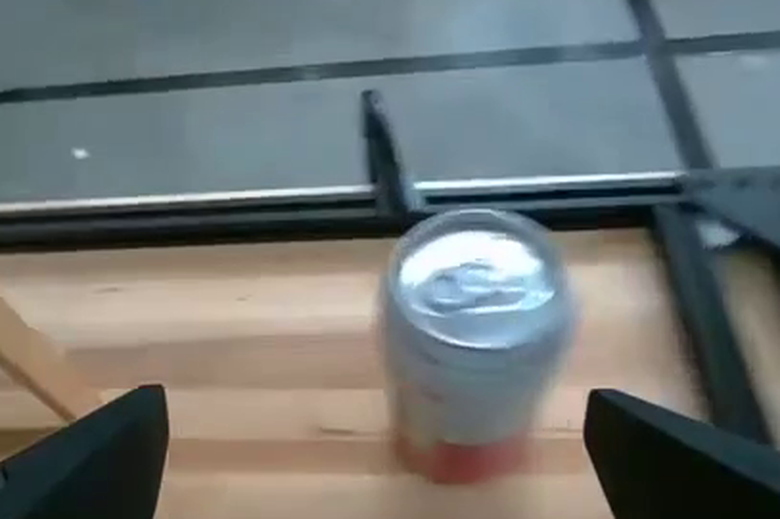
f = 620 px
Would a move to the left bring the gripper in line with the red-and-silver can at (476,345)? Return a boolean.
false
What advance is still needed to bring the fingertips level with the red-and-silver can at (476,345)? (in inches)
3.2 inches
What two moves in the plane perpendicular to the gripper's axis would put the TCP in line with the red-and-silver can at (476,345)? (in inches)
1.3 inches to the right; 0.9 inches down
